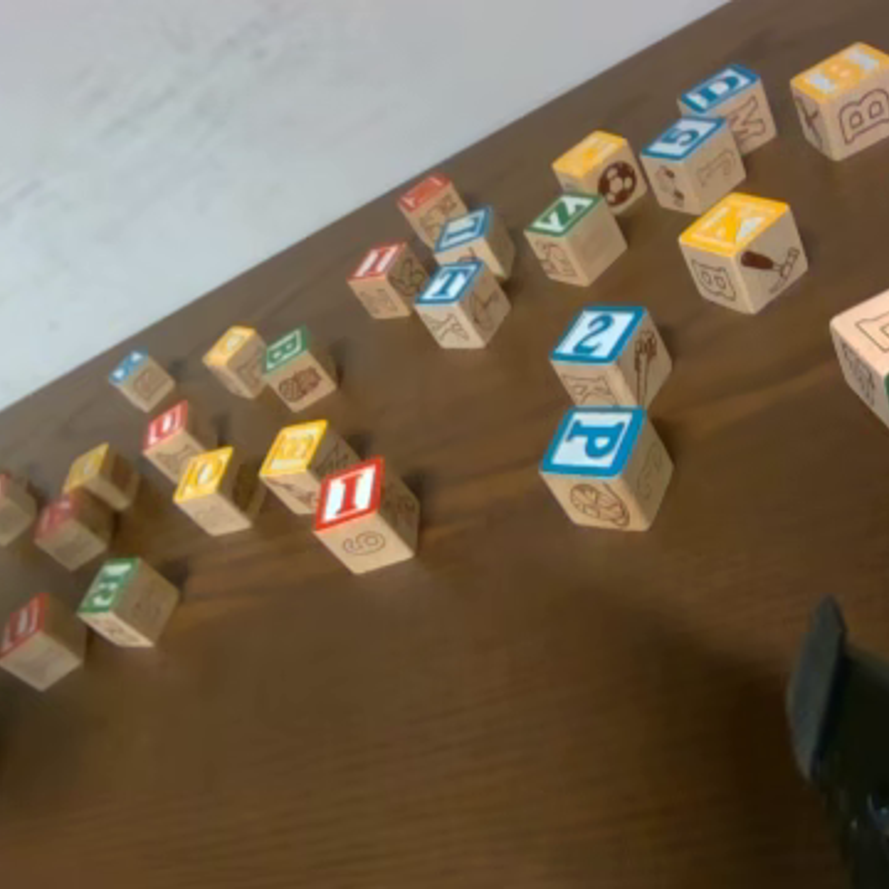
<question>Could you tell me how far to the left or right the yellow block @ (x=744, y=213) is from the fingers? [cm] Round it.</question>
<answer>14 cm to the right.</answer>
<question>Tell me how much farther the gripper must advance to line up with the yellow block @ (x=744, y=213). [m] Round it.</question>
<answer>0.24 m.</answer>
